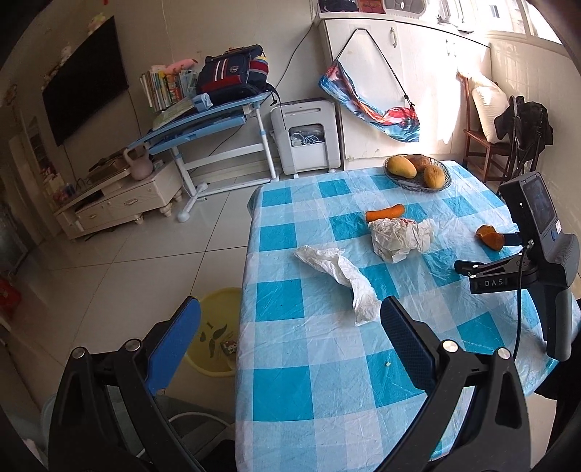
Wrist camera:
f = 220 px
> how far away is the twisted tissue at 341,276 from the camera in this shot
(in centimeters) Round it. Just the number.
25
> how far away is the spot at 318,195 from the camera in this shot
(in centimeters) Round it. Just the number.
41
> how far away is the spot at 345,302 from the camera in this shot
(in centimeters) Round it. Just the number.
24
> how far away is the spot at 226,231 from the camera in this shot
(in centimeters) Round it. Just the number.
112
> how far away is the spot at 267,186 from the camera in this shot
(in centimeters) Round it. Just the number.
46
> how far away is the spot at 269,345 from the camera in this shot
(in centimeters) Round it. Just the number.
22
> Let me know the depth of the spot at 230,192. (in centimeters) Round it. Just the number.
144
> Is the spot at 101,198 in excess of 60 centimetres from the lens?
yep
